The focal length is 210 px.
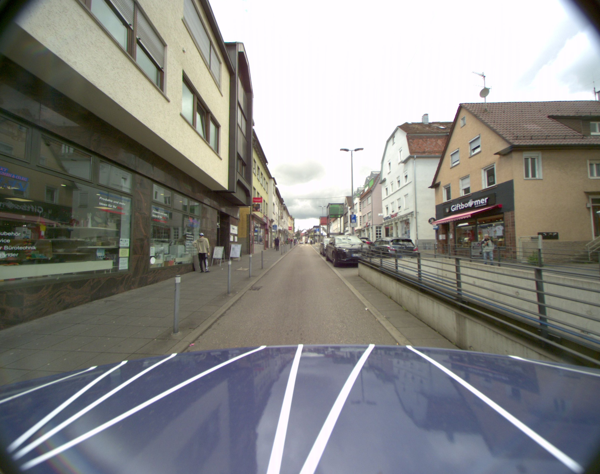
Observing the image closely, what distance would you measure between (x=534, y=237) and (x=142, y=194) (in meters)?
19.0

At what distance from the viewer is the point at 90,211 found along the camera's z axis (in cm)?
1112

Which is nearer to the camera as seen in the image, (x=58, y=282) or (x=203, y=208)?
(x=58, y=282)

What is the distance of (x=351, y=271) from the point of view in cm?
974

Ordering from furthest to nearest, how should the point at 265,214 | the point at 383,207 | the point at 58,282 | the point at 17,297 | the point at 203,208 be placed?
the point at 383,207 > the point at 265,214 > the point at 203,208 > the point at 58,282 > the point at 17,297

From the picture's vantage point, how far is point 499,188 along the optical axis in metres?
13.1

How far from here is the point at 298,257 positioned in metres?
17.8

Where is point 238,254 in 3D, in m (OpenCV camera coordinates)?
(-4.07, 0.97, 13.64)

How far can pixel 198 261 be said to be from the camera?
8.84 m

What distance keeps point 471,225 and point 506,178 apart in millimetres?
4949

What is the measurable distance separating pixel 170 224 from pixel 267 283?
274 inches

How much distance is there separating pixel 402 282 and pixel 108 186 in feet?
29.3

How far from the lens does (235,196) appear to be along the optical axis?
1178 centimetres

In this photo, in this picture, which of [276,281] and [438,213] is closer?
[276,281]

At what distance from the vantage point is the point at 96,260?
548cm

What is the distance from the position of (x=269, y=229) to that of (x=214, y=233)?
55.5ft

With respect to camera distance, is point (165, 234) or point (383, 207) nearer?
point (165, 234)

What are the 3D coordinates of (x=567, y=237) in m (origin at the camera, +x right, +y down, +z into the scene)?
(15.21, -0.13, 12.02)

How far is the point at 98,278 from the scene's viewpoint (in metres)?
5.70

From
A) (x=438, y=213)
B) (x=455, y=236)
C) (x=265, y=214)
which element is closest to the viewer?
(x=455, y=236)

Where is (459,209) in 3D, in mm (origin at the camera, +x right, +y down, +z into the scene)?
(12371, -2360, 16490)

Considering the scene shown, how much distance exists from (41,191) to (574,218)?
24993 millimetres

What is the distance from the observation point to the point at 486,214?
1404cm
